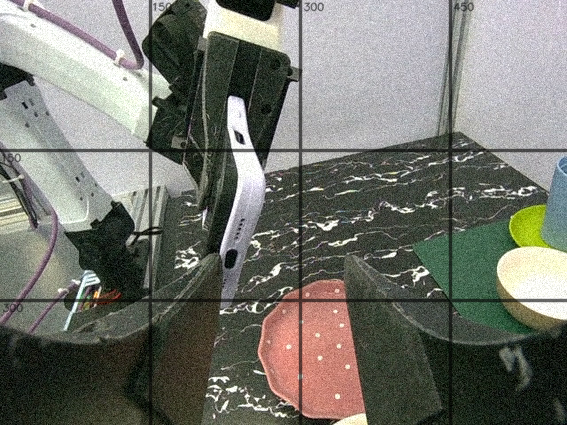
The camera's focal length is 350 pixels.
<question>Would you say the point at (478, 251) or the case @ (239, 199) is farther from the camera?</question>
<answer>the point at (478, 251)</answer>
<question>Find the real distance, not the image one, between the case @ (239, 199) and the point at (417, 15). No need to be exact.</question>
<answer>0.78 metres</answer>
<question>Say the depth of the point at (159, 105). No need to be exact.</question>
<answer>0.35 metres</answer>
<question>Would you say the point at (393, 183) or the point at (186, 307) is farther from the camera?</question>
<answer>the point at (393, 183)</answer>
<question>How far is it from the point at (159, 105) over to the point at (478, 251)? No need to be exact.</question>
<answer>0.50 metres</answer>
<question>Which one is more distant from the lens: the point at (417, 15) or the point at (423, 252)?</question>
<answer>the point at (417, 15)</answer>
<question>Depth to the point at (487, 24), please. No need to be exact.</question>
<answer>0.68 metres</answer>
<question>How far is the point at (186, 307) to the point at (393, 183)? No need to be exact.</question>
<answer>0.69 metres</answer>
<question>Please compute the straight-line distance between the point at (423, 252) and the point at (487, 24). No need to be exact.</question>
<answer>0.49 metres</answer>
